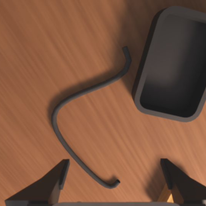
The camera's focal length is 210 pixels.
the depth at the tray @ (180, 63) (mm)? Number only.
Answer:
221
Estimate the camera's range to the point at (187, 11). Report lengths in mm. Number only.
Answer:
185
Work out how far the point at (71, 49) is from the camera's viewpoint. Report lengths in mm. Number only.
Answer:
220
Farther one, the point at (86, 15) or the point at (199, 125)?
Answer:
point at (199, 125)
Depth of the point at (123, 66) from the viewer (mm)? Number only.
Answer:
225
